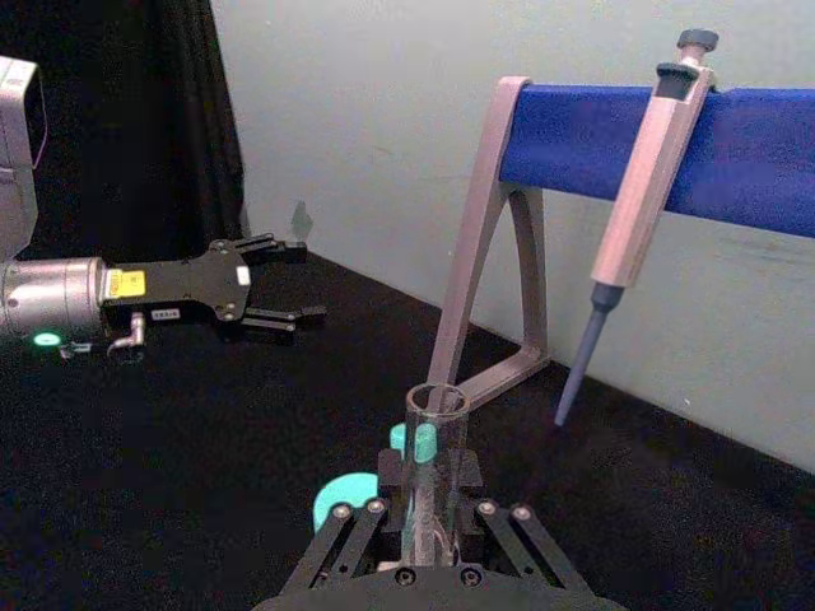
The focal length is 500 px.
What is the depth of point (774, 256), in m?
0.361
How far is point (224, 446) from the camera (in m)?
0.401
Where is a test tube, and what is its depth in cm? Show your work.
Location: (431, 533)
Opposite edges: (403, 473), (459, 476)
Size in the image = √((459 − 403)² + (476 − 473)²) = 56 px
Real size ≈ 1.5 cm
Distance from the camera = focal length × real size / size in the image = 500 × 1.5 / 56 = 13.4 cm
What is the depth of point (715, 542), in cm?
32.0
